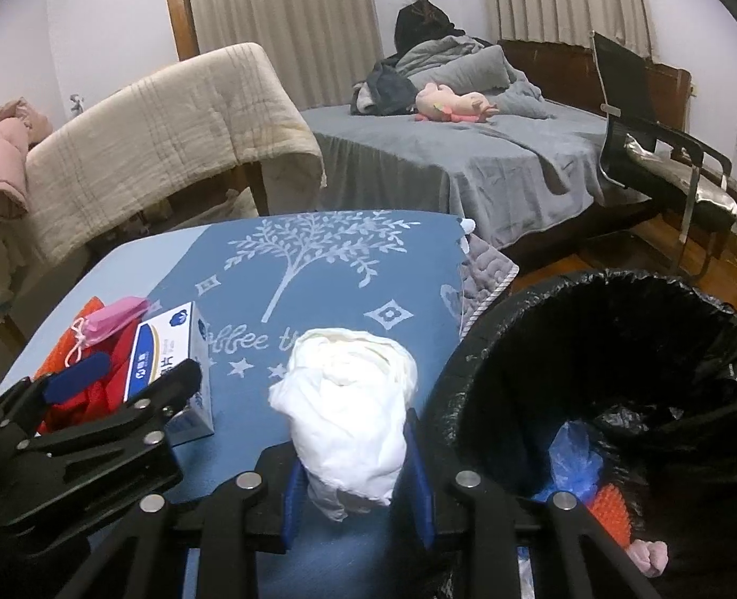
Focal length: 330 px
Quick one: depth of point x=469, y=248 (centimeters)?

34.4

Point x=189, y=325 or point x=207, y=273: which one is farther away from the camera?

point x=207, y=273

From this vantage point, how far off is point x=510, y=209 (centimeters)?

83.0

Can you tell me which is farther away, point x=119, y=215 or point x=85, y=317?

point x=119, y=215

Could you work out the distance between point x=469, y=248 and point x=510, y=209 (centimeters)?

59.6

